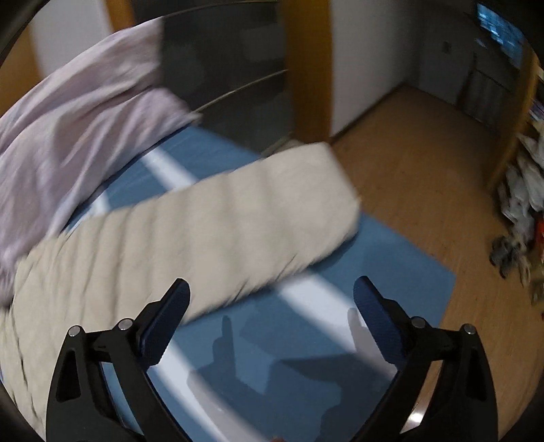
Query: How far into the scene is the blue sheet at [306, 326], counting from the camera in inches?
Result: It's 5.5 inches away.
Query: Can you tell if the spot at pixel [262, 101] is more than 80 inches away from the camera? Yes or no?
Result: No.
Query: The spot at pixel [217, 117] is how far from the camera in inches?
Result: It's roughly 41.0 inches from the lens.
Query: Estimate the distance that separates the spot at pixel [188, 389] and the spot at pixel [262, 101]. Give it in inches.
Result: Approximately 56.1 inches.
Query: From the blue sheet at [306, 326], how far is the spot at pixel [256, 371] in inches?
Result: I'd say 2.0 inches.
